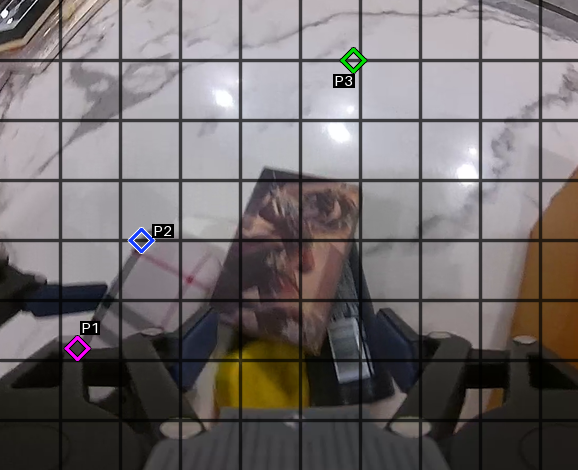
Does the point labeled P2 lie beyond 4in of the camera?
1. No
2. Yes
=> 2
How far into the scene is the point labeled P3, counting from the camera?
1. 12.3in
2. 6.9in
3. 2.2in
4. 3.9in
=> 1
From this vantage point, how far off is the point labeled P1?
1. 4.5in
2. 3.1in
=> 2
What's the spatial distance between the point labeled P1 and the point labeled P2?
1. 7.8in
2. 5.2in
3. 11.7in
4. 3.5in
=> 2
